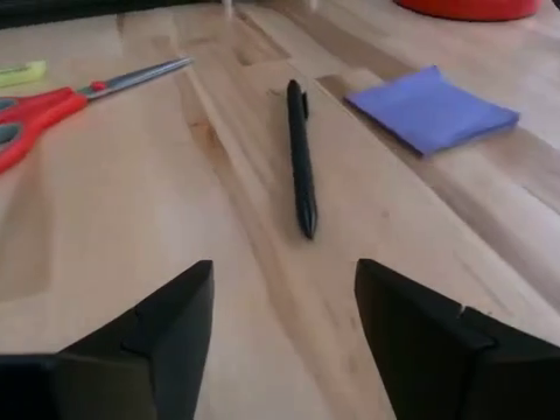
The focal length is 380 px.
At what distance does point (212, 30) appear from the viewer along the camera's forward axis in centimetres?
35.5

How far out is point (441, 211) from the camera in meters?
0.184

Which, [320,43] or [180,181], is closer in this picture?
[180,181]

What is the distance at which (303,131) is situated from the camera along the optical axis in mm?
221

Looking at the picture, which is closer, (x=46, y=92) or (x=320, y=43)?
(x=46, y=92)

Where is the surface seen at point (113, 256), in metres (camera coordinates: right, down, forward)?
(-0.072, 0.020, 0.159)

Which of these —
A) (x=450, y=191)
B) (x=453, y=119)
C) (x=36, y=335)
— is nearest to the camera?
(x=36, y=335)

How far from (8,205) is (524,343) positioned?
212 millimetres

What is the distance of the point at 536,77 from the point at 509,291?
0.212 metres

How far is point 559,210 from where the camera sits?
18.6 centimetres

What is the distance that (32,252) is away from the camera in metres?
0.159

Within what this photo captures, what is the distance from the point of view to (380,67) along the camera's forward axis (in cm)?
30.0

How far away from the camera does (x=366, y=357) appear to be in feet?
0.430

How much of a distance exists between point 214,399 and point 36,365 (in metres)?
0.098

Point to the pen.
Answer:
[300, 159]

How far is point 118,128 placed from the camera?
232 millimetres

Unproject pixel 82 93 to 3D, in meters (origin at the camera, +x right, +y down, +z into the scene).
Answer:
(-0.136, -0.080, 0.251)

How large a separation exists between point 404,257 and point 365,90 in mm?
151
